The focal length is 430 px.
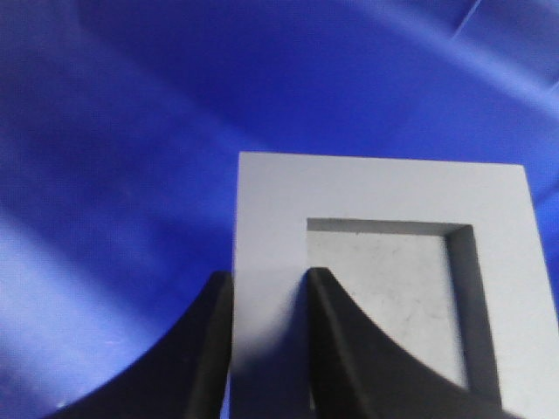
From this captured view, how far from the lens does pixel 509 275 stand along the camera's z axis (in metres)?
0.129

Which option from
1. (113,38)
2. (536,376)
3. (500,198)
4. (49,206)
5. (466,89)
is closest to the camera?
(536,376)

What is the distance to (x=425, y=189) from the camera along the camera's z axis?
141mm

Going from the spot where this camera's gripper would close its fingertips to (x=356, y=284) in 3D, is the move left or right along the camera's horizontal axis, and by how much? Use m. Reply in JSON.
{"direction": "right", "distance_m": 0.027}

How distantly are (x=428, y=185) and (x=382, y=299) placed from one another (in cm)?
4.0

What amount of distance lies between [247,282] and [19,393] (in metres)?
0.217

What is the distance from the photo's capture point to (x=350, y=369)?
0.237 ft

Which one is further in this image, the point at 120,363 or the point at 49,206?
the point at 49,206

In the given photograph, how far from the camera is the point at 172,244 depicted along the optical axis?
12.65 inches

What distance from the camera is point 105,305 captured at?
0.954ft

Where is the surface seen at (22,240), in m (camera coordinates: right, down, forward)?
(-0.173, 0.034, 0.302)

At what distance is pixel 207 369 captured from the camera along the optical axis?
0.247 feet

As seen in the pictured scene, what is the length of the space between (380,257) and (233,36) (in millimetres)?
251

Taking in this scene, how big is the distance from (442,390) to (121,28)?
425 millimetres

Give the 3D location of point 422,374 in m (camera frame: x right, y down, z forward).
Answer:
(0.025, 0.030, 0.070)

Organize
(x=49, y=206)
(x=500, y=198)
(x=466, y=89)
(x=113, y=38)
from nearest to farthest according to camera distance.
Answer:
1. (x=500, y=198)
2. (x=466, y=89)
3. (x=49, y=206)
4. (x=113, y=38)

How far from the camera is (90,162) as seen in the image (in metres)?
0.344

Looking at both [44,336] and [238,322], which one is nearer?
[238,322]

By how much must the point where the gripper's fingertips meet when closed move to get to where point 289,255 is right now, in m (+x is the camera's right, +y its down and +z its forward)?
(0.005, -0.011, 0.008)

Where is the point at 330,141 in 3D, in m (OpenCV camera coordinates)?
(0.050, -0.042, 0.359)

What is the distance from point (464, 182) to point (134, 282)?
234mm

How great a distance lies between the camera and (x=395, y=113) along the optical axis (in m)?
0.307

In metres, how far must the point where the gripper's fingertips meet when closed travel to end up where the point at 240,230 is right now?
0.022

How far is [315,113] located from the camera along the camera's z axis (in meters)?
0.346

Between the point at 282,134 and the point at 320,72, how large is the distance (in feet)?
0.243

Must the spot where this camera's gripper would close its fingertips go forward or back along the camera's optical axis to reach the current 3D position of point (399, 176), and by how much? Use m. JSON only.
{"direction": "forward", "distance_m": 0.022}
